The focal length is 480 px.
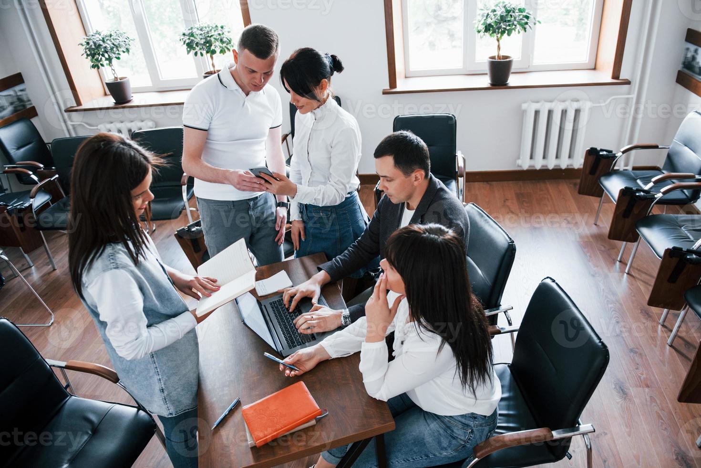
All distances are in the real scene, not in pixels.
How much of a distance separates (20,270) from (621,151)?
4799mm

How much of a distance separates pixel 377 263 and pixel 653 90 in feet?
10.6

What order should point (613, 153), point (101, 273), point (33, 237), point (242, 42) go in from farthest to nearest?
point (33, 237), point (613, 153), point (242, 42), point (101, 273)

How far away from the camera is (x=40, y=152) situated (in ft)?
14.8

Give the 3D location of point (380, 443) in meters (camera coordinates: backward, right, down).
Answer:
(-1.52, 0.09, 0.66)

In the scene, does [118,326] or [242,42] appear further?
[242,42]

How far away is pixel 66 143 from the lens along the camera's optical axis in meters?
3.83

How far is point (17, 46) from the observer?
4602mm

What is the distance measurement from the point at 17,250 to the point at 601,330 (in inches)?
185

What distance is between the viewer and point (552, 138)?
4.31 m

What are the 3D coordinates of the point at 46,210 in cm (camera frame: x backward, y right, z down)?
(-362, -227, -18)

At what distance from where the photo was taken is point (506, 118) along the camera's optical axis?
4.39 m

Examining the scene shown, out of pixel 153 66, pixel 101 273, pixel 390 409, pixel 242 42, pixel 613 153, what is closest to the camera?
pixel 101 273

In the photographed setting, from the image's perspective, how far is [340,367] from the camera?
163 centimetres

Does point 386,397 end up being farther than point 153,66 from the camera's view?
No

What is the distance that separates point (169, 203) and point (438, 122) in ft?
6.76

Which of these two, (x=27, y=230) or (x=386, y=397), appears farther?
(x=27, y=230)

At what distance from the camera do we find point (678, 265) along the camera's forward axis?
2418mm

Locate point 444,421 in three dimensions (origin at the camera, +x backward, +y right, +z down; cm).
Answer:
(-158, 31, 61)

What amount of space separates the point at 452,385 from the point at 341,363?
0.38 metres

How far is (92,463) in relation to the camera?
1.75 metres

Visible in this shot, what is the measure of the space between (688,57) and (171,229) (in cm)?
455

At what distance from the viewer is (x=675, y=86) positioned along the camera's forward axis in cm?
405
